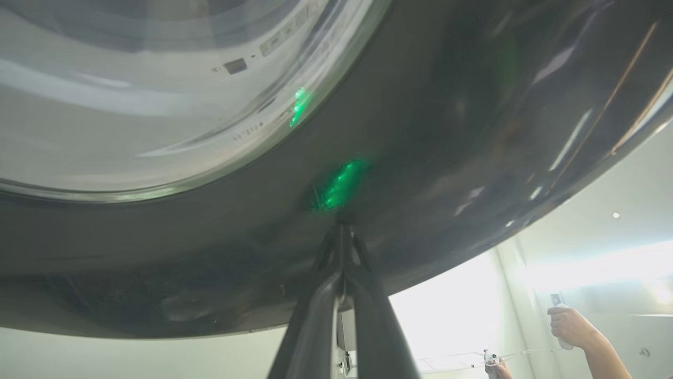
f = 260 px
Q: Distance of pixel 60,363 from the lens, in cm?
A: Measured from the camera, pixel 60,363 is 42.4 cm away.
